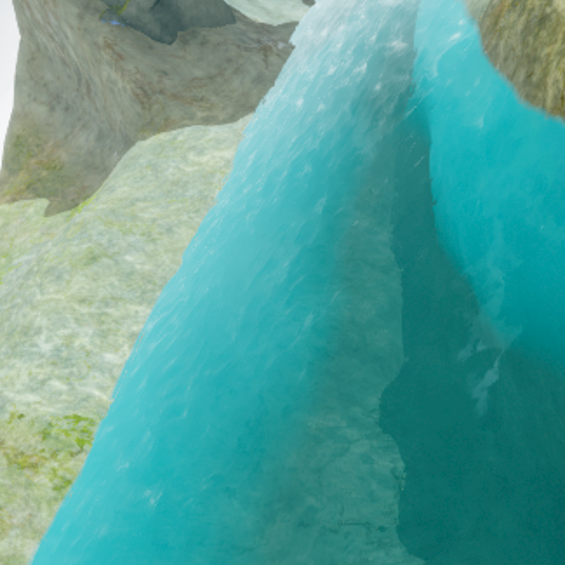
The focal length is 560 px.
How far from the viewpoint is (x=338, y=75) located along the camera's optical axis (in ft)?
111

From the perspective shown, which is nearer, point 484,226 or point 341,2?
point 484,226

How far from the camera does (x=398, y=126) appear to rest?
2709 cm

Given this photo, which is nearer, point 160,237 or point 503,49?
point 503,49

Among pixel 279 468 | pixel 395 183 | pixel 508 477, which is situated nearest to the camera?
pixel 508 477

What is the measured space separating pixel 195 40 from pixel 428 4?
18.2m

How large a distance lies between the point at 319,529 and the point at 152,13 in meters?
30.9

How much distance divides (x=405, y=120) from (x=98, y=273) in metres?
15.5

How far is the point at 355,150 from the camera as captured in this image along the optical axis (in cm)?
2791

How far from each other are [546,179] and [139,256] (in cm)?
1881

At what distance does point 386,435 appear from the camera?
62.2 feet

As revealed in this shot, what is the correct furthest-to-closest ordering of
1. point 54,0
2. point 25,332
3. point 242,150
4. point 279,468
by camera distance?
point 54,0 > point 242,150 > point 25,332 > point 279,468

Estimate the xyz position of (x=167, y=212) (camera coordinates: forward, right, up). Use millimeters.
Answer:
(27329, -5003, 3224)

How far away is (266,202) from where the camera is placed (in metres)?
26.3

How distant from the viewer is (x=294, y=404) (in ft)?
63.0

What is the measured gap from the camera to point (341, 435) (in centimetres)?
1868

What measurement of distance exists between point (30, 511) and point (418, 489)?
1228 centimetres

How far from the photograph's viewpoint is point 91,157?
126 feet

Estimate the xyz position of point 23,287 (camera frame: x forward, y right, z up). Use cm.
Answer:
(2627, -1061, -23)

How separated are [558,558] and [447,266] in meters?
9.46

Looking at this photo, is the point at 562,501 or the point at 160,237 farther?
the point at 160,237

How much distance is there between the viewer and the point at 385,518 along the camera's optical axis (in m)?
17.0

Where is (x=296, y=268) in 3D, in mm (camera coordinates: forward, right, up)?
(23072, 745, 571)
